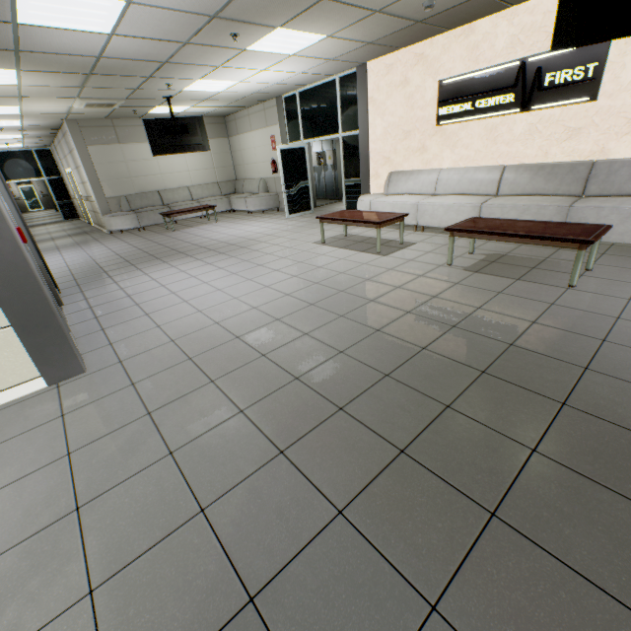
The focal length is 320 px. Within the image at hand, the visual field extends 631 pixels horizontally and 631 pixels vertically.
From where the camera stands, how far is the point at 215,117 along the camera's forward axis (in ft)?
38.4

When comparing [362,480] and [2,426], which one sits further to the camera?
[2,426]

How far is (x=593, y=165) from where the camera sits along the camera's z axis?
464cm

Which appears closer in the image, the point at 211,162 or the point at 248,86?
the point at 248,86

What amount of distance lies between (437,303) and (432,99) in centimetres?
496

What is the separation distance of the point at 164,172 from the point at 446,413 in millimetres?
12377

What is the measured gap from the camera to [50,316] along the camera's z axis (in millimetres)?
2654

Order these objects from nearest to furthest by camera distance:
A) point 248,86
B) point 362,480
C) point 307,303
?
point 362,480 → point 307,303 → point 248,86

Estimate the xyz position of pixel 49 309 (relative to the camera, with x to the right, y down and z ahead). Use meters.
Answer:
(-2.22, -0.05, 2.63)

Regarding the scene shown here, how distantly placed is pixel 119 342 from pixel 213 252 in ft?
11.9

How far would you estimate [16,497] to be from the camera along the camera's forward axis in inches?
71.1

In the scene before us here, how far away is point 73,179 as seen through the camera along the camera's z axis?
500 inches

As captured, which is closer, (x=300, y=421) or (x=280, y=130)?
(x=300, y=421)

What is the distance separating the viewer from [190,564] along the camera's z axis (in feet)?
4.61

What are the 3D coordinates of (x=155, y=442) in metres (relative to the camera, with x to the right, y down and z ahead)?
(-1.05, 0.83, 2.07)

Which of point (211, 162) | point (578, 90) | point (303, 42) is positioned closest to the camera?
point (578, 90)

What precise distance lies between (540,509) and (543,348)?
148 centimetres

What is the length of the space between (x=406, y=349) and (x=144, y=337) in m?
2.76

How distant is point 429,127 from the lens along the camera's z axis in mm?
6375

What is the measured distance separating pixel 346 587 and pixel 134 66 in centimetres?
757

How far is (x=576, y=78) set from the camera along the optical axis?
4500 millimetres

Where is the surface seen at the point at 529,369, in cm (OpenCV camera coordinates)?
(159, 40, 234)

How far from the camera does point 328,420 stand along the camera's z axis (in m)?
2.09
